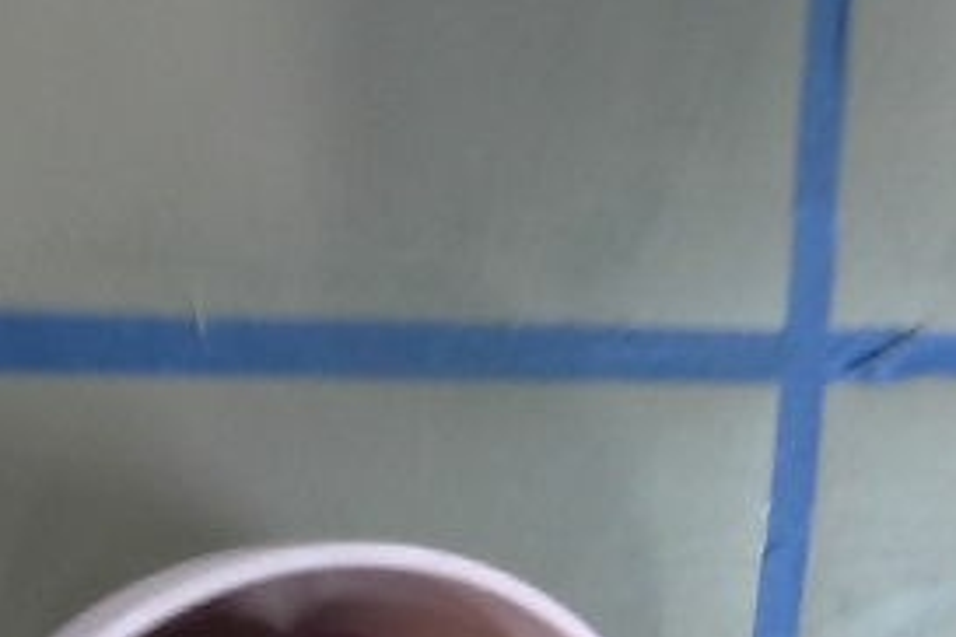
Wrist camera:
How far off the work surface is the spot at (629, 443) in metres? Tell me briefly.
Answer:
It's 0.00 m up.
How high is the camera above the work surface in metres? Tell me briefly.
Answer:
The camera is at 0.25 m.
